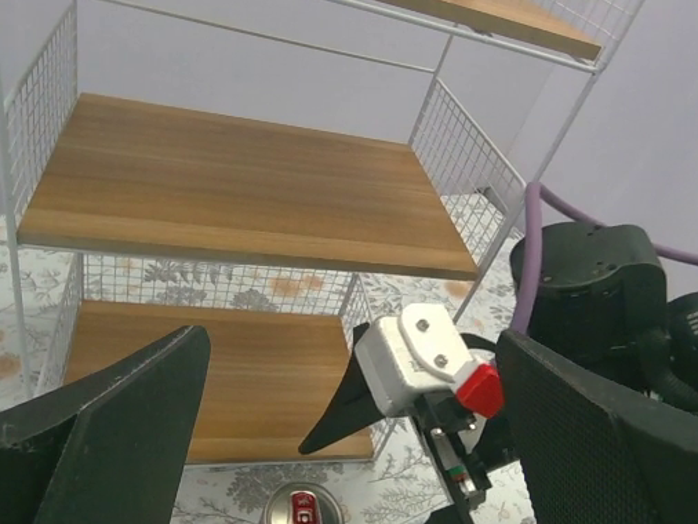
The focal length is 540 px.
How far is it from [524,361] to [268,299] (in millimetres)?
565

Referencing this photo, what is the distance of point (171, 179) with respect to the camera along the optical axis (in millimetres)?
370

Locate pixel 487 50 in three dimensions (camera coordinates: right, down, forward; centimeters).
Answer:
(22.3, -34.0, 87.2)

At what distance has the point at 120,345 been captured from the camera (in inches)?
21.21

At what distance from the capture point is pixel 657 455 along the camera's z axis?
0.068m

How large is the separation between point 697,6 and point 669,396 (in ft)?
2.414

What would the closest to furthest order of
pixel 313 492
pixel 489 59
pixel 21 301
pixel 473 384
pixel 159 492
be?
1. pixel 159 492
2. pixel 473 384
3. pixel 21 301
4. pixel 313 492
5. pixel 489 59

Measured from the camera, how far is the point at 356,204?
40.8cm

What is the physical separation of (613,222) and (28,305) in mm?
848

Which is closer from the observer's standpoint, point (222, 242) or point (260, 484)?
point (222, 242)

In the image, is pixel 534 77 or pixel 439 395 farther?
pixel 534 77

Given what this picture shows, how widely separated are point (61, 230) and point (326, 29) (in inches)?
21.01

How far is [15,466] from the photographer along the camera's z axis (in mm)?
69

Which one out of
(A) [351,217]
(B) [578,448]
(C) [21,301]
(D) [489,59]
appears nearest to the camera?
(B) [578,448]

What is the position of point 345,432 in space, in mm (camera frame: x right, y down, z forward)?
(-2, 114, 359)

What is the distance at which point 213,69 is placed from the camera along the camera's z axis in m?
0.709

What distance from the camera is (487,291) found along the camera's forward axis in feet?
2.699

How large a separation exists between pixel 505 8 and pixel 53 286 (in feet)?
1.740

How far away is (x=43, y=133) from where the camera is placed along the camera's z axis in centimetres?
34.0

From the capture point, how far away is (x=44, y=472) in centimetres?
7.6

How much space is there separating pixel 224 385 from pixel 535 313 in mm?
362

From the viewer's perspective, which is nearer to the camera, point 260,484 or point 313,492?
point 313,492

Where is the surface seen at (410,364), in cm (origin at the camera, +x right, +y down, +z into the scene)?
(2.7, 4.4, 23.3)
